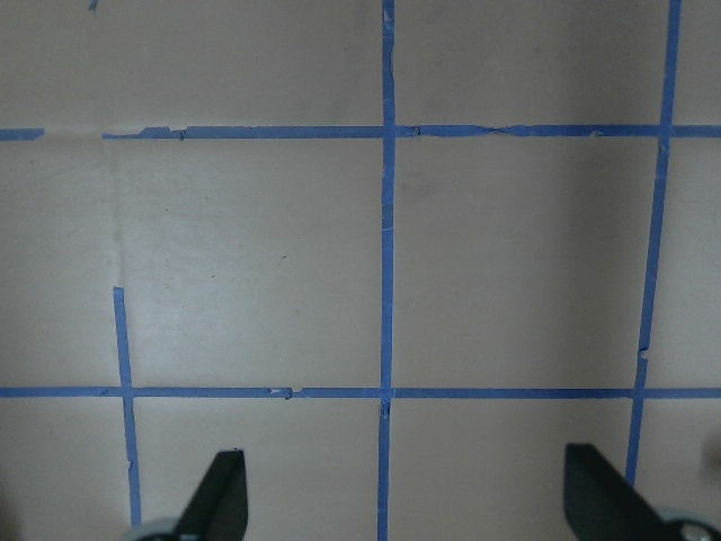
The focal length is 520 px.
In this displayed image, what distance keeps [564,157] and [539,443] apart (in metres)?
0.269

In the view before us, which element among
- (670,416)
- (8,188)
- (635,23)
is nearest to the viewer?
(635,23)

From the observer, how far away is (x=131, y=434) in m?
0.509

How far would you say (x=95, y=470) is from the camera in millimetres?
517

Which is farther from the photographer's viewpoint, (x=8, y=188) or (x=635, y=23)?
(x=8, y=188)

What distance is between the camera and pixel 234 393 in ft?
1.639

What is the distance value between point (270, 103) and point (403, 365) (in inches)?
10.42

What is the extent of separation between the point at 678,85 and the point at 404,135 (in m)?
0.236

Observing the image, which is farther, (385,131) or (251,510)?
(251,510)

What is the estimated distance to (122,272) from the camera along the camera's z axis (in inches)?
18.88

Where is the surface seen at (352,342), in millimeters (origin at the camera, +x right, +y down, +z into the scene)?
(-10, 67, 489)

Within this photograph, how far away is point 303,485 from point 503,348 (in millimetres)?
236

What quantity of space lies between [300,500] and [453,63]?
43.3 cm

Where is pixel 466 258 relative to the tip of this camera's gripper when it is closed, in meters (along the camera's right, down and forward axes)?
(0.082, -0.068, 0.313)

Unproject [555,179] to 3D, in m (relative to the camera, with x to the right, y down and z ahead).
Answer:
(0.169, -0.079, 0.459)

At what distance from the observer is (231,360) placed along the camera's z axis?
0.493 meters

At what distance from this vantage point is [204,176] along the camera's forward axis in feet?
1.519

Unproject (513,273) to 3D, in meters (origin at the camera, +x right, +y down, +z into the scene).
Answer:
(0.136, 0.003, 0.475)

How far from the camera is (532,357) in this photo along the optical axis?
48.9 centimetres

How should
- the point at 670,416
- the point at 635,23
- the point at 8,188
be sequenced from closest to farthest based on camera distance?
1. the point at 635,23
2. the point at 8,188
3. the point at 670,416

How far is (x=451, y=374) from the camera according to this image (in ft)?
1.618

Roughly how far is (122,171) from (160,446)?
264 mm

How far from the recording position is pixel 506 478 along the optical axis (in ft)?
1.677

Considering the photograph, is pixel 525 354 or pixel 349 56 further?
pixel 525 354

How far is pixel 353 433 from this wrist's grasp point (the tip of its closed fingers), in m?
0.360

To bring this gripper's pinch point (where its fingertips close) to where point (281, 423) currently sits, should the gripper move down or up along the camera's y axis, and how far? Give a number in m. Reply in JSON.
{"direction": "down", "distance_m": 0.089}

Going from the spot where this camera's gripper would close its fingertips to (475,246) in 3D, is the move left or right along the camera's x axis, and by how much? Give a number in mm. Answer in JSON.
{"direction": "right", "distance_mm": 90}
